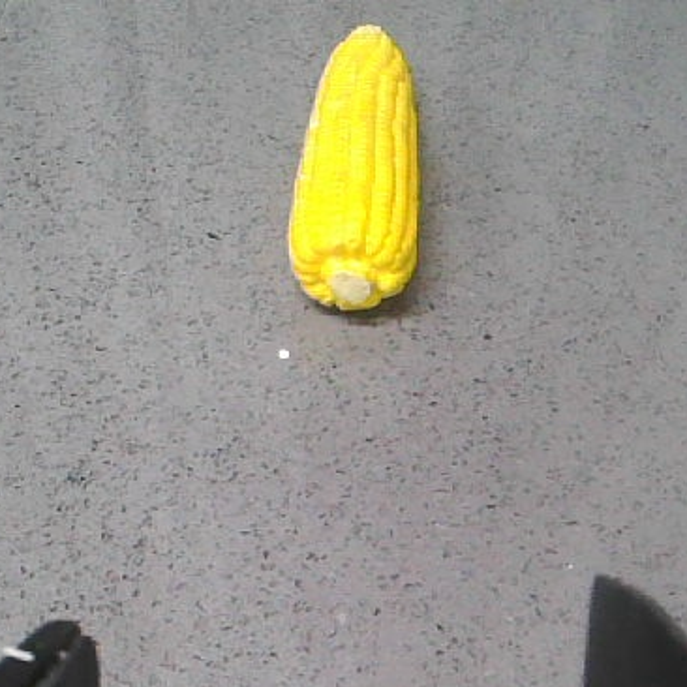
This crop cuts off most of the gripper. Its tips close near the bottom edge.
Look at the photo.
In the left-right direction, the corn at (355,216) is displaced from the claw by 0.5 cm right.
The corn at (355,216) lies ahead of the gripper tips, along the gripper axis, by 25.6 cm.
